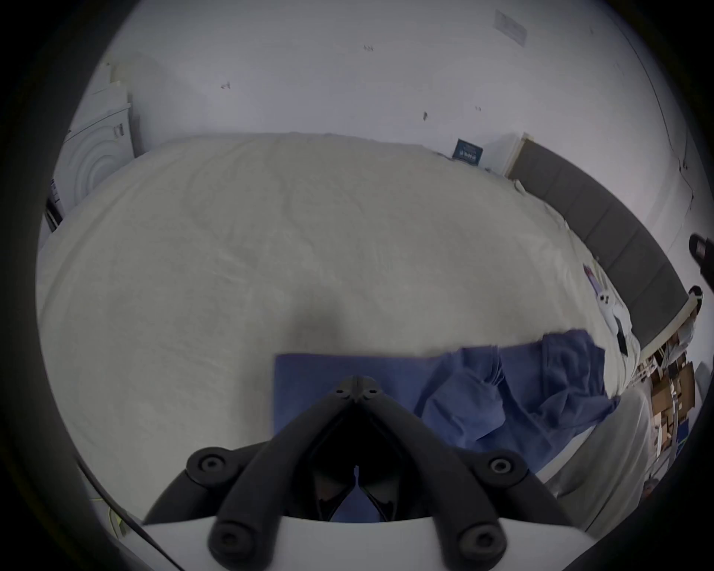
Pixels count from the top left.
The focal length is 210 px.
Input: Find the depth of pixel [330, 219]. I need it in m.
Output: 0.291
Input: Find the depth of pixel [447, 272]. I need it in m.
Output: 0.267
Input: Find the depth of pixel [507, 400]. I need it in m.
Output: 0.156
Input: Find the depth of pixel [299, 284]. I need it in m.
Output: 0.211
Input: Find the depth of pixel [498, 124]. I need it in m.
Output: 0.760
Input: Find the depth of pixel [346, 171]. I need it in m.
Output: 0.422
